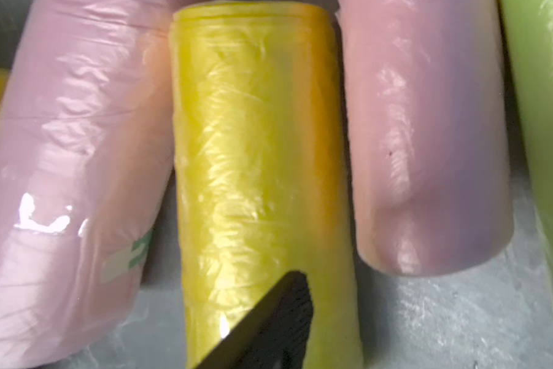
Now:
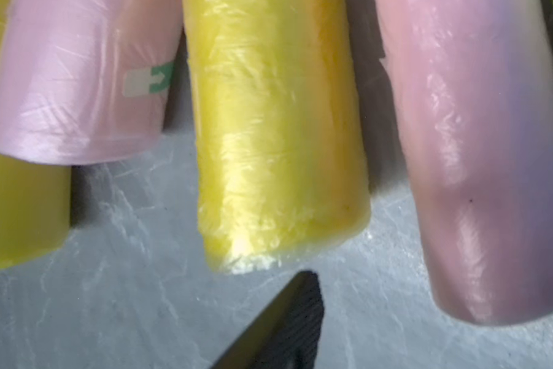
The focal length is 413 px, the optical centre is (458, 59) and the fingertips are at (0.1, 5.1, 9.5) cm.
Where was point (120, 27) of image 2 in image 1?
[102, 218]
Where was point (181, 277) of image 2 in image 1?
out of view
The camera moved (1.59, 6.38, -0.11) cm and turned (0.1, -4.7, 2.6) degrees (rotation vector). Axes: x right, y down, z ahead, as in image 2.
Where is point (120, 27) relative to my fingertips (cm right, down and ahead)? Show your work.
Match in image 1: (102, 218)
Lens distortion: small
Without the rotation = (102, 218) rotated by (-0.1, 4.7, -2.6) degrees = (164, 223)
Shift in y = 223 − 27 = 196 px
Pixels from centre = 223 − 59 = 164 px
Depth = (focal length × move down − pixels from centre × move ahead) ÷ shift = (413 × 6.38 − 164 × (-0.11)) ÷ 196 = (2634.94 − (-18.04)) ÷ 196 = 2652.98 ÷ 196 = 13.5 cm
Right of the camera = (x − centre x) × depth ÷ focal length = (120 − 458) × 13.5 ÷ 413 = -11.0 cm
Down from the camera = (y − centre y) × depth ÷ focal length = (27 − 59) × 13.5 ÷ 413 = -1.0 cm
From the fingertips = (right, down, depth) − fingertips = (-11.0, -1.0, 13.5) − (0.1, 5.1, 9.5) = (-11.1, -6.1, 4.0) cm
Between the fingers? no
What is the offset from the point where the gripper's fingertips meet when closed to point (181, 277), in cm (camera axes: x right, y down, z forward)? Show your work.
Match in image 1: out of view, so can't triangulate
Estimated depth ≈ 17.7 cm
Right of the camera ≈ -11.8 cm
Down from the camera ≈ 8.7 cm
From the fingertips = (right, down, depth) − fingertips = (-11.8, 8.7, 17.7) − (0.1, 5.1, 9.5) = (-11.9, 3.6, 8.2) cm
Between the fingers? no
